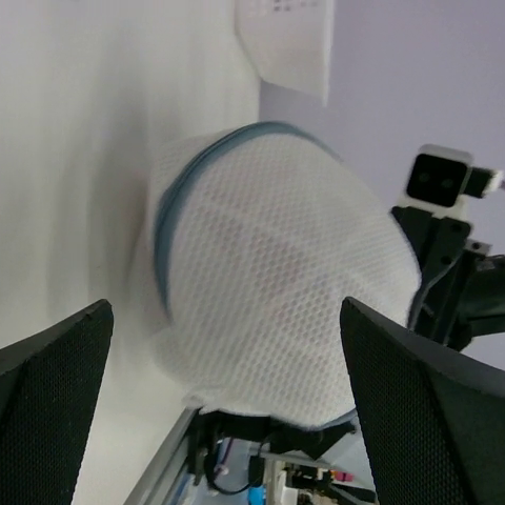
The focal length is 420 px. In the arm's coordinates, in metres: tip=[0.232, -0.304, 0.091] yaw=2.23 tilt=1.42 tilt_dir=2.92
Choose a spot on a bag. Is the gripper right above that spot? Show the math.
Bag: at (283, 285)
Going straight down, the gripper lands at: (22, 294)
Offset right in the picture ≈ 0.039 m
Offset up in the picture ≈ -0.001 m
Picture right, in the arm's axes = (cos(yaw), sin(yaw)) = (cos(2.23), sin(2.23)) = (-0.612, 0.790)
Picture up, in the arm's axes = (-sin(yaw), cos(yaw)) = (-0.790, -0.612)
Move = offset right * picture right + offset up * picture up = 0.039 * (-0.612, 0.790) + (-0.001) * (-0.790, -0.612) = (-0.023, 0.031) m
Goal = tip + move = (0.232, -0.304) + (-0.023, 0.031) = (0.209, -0.273) m
Length of the move = sqrt((-0.023)^2 + 0.031^2) = 0.039 m
Lined up (within 0.02 m)? 0.039 >= 0.02, so no
